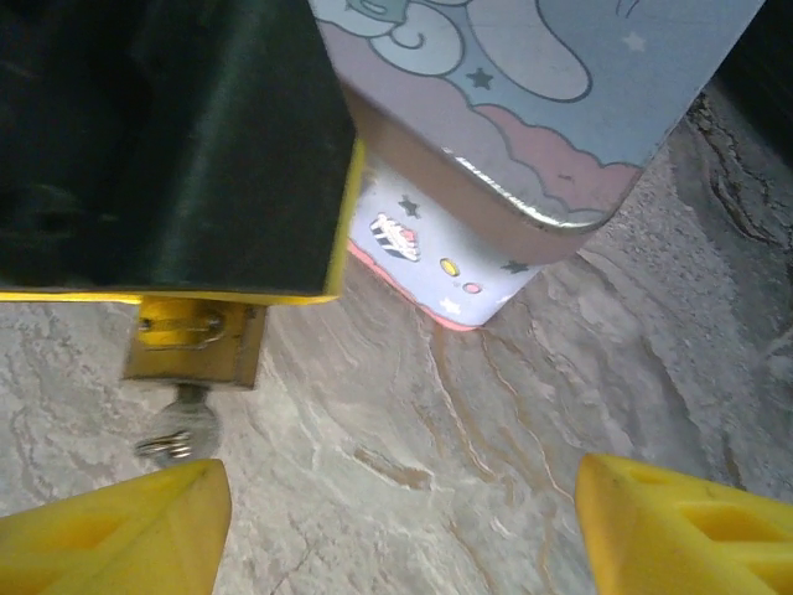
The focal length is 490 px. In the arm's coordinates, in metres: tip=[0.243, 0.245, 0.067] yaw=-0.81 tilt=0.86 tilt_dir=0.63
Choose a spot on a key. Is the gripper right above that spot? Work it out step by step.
Key: at (187, 425)
Going straight down, the gripper lands at: (377, 490)
Offset right in the picture ≈ -0.042 m
Offset up in the picture ≈ 0.011 m
Picture right, in the arm's axes = (cos(yaw), sin(yaw)) = (cos(-0.81), sin(-0.81)) = (0.689, -0.724)
Picture up, in the arm's axes = (-sin(yaw), cos(yaw)) = (0.724, 0.689)
Move = offset right × picture right + offset up × picture up = -0.042 × (0.689, -0.724) + 0.011 × (0.724, 0.689) = (-0.021, 0.038) m
Goal = tip + move = (0.243, 0.245) + (-0.021, 0.038) = (0.222, 0.283) m
Distance to move = √((-0.021)² + 0.038²) = 0.043 m
Lined up (within 0.02 m)? 0.043 ≥ 0.02, so no
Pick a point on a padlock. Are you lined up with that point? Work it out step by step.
Padlock: at (193, 348)
Going straight down, the gripper lands at: (377, 490)
Offset right in the picture ≈ -0.040 m
Offset up in the picture ≈ 0.023 m
Picture right, in the arm's axes = (cos(yaw), sin(yaw)) = (cos(-0.81), sin(-0.81)) = (0.689, -0.724)
Picture up, in the arm's axes = (-sin(yaw), cos(yaw)) = (0.724, 0.689)
Move = offset right × picture right + offset up × picture up = -0.040 × (0.689, -0.724) + 0.023 × (0.724, 0.689) = (-0.011, 0.045) m
Goal = tip + move = (0.243, 0.245) + (-0.011, 0.045) = (0.232, 0.290) m
Distance to move = √((-0.011)² + 0.045²) = 0.046 m
Lined up (within 0.02 m)? 0.046 ≥ 0.02, so no
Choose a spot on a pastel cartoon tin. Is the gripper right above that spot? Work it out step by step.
Pastel cartoon tin: at (545, 87)
Going straight down, the gripper lands at: (377, 490)
Offset right in the picture ≈ 0.027 m
Offset up in the picture ≈ 0.076 m
Picture right, in the arm's axes = (cos(yaw), sin(yaw)) = (cos(-0.81), sin(-0.81)) = (0.689, -0.724)
Picture up, in the arm's axes = (-sin(yaw), cos(yaw)) = (0.724, 0.689)
Move = offset right × picture right + offset up × picture up = 0.027 × (0.689, -0.724) + 0.076 × (0.724, 0.689) = (0.074, 0.033) m
Goal = tip + move = (0.243, 0.245) + (0.074, 0.033) = (0.317, 0.278) m
Distance to move = √(0.074² + 0.033²) = 0.081 m
Lined up (within 0.02 m)? 0.081 ≥ 0.02, so no
